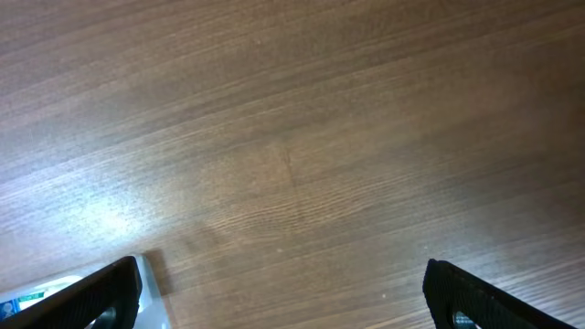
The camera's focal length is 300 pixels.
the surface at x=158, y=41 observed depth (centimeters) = 32.5
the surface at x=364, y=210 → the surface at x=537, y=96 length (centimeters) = 22.1
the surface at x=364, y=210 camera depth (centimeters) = 31.5
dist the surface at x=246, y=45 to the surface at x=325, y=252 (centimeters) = 24.0
